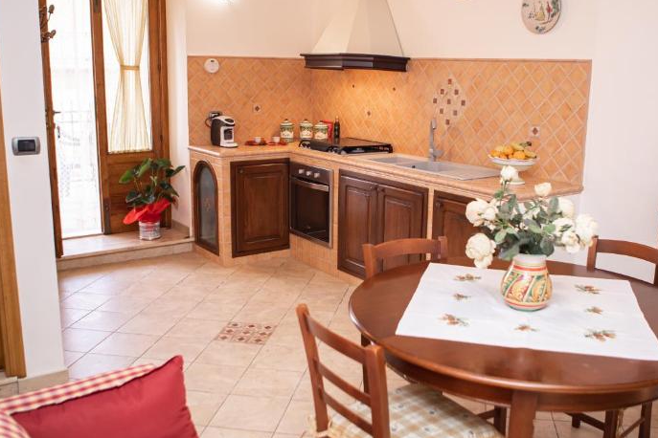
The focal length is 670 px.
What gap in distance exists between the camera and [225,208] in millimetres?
5328

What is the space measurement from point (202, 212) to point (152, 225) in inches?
17.1

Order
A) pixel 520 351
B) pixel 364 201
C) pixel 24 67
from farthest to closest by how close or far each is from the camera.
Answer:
pixel 364 201 → pixel 24 67 → pixel 520 351

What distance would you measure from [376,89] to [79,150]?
8.21 feet

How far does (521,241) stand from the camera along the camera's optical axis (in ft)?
7.23

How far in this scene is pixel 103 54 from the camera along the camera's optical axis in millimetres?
5572

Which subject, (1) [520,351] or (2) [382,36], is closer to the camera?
(1) [520,351]

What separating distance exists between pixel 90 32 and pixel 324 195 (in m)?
2.32

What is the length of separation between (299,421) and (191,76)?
3.34 meters

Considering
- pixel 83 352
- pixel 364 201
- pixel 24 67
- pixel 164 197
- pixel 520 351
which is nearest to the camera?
pixel 520 351

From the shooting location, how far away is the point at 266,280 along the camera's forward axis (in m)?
5.16

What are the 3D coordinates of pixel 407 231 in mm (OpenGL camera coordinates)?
(529, -86, -4471)

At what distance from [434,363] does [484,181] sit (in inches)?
94.2

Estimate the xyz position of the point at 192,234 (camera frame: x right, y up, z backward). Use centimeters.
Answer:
(-115, -13, -580)

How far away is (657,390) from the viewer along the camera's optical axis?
1924mm

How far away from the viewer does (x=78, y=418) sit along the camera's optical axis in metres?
1.92

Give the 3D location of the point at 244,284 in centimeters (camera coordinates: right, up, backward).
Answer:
(-62, -49, -505)

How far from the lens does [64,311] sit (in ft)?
14.7

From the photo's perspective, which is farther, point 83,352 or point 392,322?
point 83,352

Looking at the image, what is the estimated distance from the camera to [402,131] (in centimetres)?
522

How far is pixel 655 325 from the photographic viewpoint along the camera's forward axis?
2.20m

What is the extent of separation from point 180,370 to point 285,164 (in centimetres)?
355

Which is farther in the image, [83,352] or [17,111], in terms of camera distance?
[83,352]
